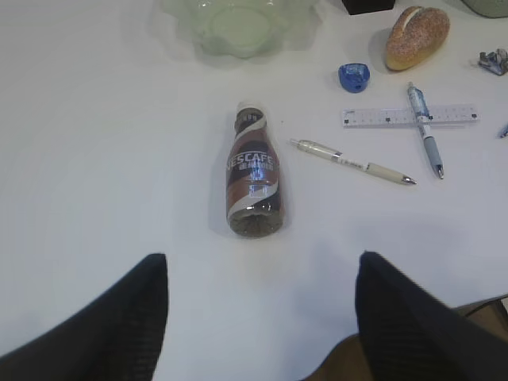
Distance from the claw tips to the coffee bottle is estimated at twenty-six centimetres.
